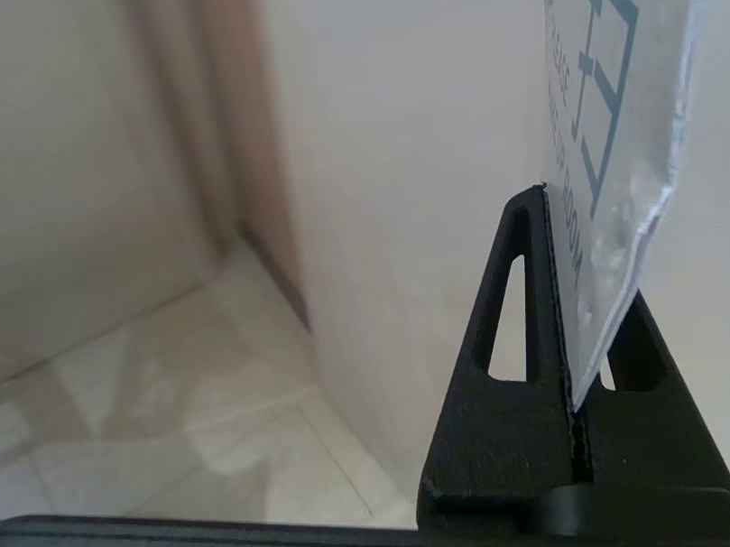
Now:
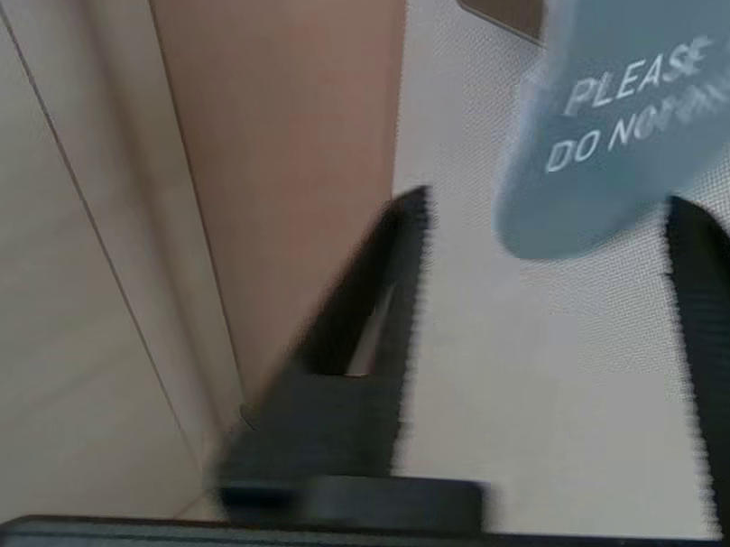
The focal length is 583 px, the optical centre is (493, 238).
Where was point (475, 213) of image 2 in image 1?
out of view
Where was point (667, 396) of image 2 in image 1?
[408, 26]
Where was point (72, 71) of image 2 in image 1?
out of view
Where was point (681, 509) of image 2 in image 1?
[447, 177]
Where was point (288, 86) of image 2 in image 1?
out of view
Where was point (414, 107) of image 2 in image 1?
out of view
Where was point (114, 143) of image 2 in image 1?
out of view
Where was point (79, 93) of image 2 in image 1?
out of view
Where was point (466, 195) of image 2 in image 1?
out of view
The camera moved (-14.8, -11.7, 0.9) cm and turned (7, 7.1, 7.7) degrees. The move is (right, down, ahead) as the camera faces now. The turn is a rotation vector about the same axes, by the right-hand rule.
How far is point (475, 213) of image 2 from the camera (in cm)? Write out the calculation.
In image 1: out of view, so can't triangulate
Depth ≈ 25.6 cm
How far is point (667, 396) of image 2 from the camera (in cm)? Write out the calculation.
In image 1: (408, 26)
Lens distortion: small
Without the rotation = (408, 26) rotated by (-7, -7.1, -7.7) degrees = (314, 116)
Disparity in x = 314 − 667 = -353 px
Pixels from centre = 314 − 493 = -179 px
Depth = (focal length × move right − pixels from centre × move ahead) / disparity = (583 × (-14.8) − (-179) × 0.9) / (-353) = (-8628.4 − (-161.1)) / (-353) = -8467.3 / (-353) = 24.0 cm
